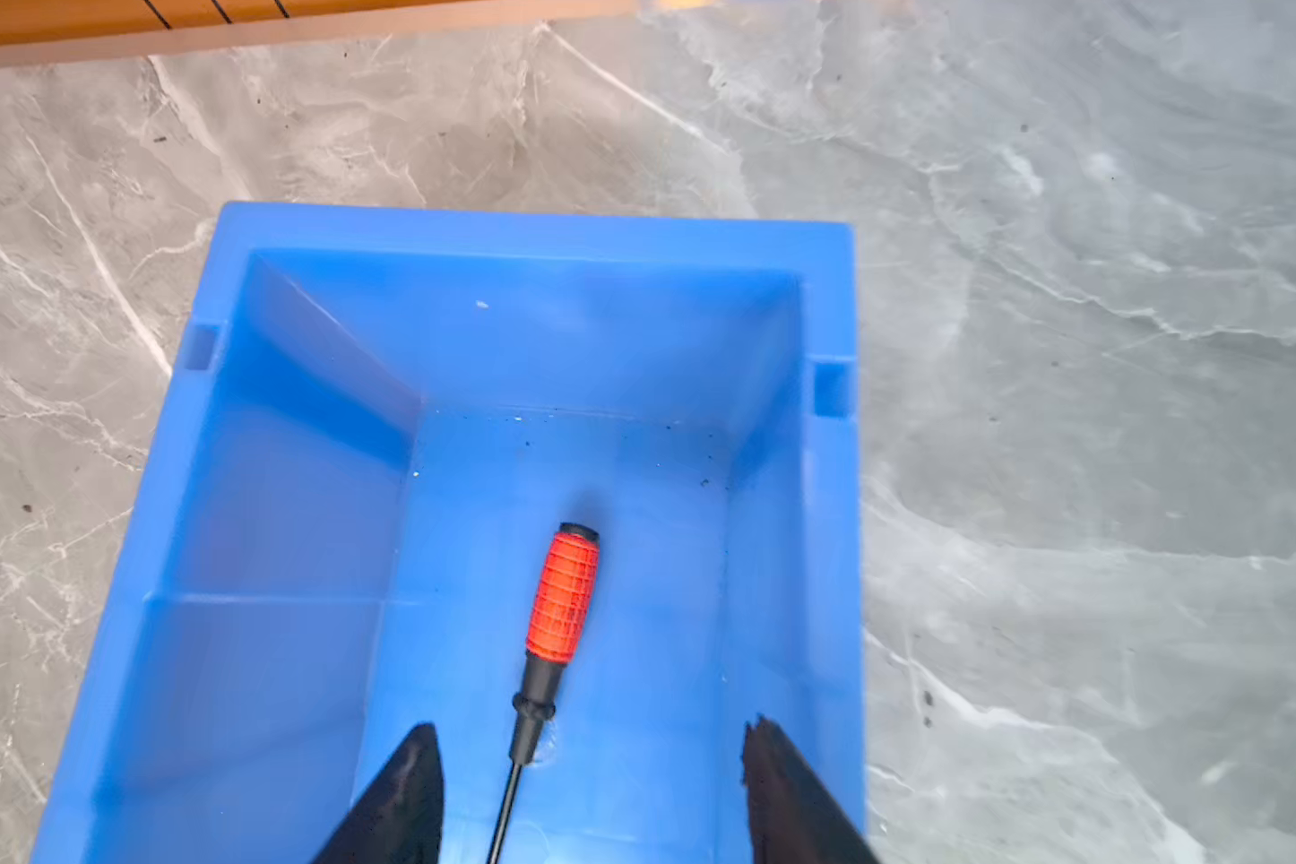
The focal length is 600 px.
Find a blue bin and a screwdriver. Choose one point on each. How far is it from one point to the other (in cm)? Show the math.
Blue bin: at (536, 227), depth ≈ 14.3 cm
Screwdriver: at (558, 606), depth ≈ 20.9 cm
Gap in the image plane ≈ 10.4 cm
Depth gap = 20.9 - 14.3 = 6.6 cm
Straight-line distance = √(gap in the image plane² + depth gap²) = √(10.4² + 6.6²) = 12.3 cm
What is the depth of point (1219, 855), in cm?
18.7
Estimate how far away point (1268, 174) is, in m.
0.243
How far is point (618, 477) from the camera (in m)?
0.234
